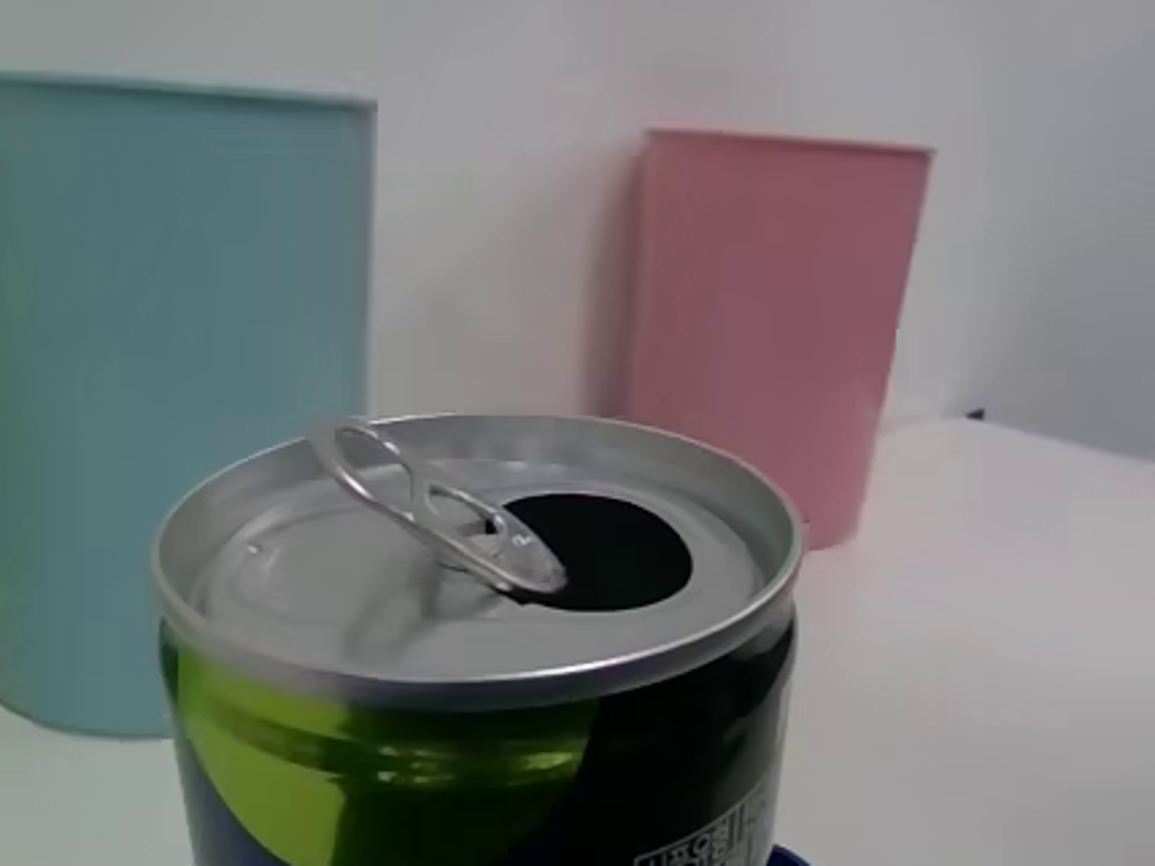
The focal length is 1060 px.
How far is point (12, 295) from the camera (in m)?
0.334
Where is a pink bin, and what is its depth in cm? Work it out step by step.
Position in the image: (775, 306)
Opposite edges: (634, 302), (891, 353)
Apparent span = √((891 − 634)² + (353 − 302)²) = 262 px
True span ≈ 14.7 cm
Depth = focal length × true span / apparent span = 1060 × 14.7 / 262 = 59.5 cm
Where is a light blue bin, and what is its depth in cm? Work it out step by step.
Position in the image: (117, 300)
Opposite edges: (120, 732), (142, 85)
Apparent span = √((142 − 120)² + (732 − 85)²) = 647 px
True span ≈ 22.2 cm
Depth = focal length × true span / apparent span = 1060 × 22.2 / 647 = 36.4 cm
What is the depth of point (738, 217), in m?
0.555
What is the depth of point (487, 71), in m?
0.564
